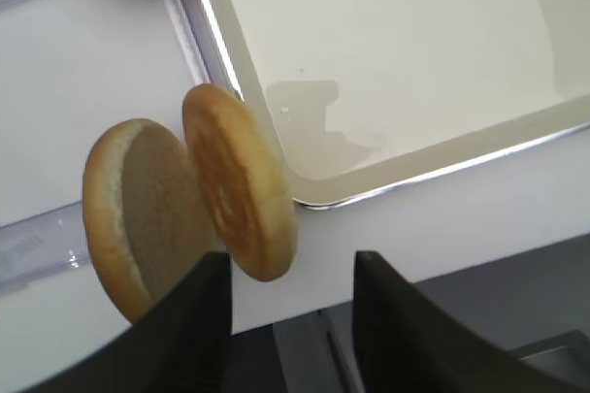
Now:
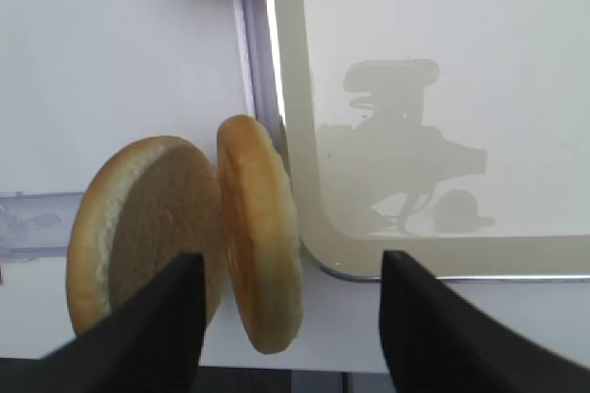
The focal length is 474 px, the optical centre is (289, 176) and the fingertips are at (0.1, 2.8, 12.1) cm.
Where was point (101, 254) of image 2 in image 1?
[114, 211]
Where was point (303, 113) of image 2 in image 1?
[250, 79]
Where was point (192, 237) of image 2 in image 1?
[180, 205]
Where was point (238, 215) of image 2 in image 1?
[222, 156]
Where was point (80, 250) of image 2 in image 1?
[95, 212]
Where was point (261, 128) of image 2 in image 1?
[222, 88]
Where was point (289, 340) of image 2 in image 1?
[291, 259]
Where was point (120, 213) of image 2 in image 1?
[121, 178]
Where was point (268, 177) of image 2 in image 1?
[242, 115]
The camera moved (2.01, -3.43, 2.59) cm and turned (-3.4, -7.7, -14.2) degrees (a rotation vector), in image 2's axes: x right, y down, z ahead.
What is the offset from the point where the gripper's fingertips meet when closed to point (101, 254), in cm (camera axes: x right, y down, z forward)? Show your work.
In image 1: (114, 211)
Lens distortion: small
Corrected for the turn = (114, 211) rotated by (3.4, 7.7, 14.2) degrees = (183, 148)
Disparity in y = 148 - 254 = -106 px
Pixels from centre = 148 - 176 = -28 px
Depth = (focal length * move down - pixels from centre * move ahead) / disparity = (474 * (-3.43) - (-28) * 2.59) / (-106) = (-1625.82 - (-72.52)) / (-106) = -1553.3 / (-106) = 14.7 cm
Right of the camera = (x - centre x) * depth / focal length = (101 - 289) * 14.7 / 474 = -5.8 cm
Down from the camera = (y - centre y) * depth / focal length = (254 - 176) * 14.7 / 474 = 2.4 cm
Offset = (right, down, depth) - fingertips = (-5.8, 2.4, 14.7) - (0.1, 2.8, 12.1) = (-5.9, -0.4, 2.6) cm
Would the fingertips close on that exact spot? no
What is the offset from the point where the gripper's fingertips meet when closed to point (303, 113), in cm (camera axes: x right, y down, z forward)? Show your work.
In image 1: (250, 79)
Lens distortion: small
Corrected for the turn = (250, 79) rotated by (3.4, 7.7, 14.2) degrees = (342, 51)
Disparity in y = 51 - 113 = -62 px
Pixels from centre = 51 - 176 = -125 px
Depth = (focal length * move down - pixels from centre * move ahead) / disparity = (474 * (-3.43) - (-125) * 2.59) / (-62) = (-1625.82 - (-323.75)) / (-62) = -1302.07 / (-62) = 21.0 cm
Right of the camera = (x - centre x) * depth / focal length = (303 - 289) * 21.0 / 474 = 0.6 cm
Down from the camera = (y - centre y) * depth / focal length = (113 - 176) * 21.0 / 474 = -2.8 cm
Offset = (right, down, depth) - fingertips = (0.6, -2.8, 21.0) - (0.1, 2.8, 12.1) = (0.5, -5.6, 8.9) cm
Would the fingertips close on that exact spot? no
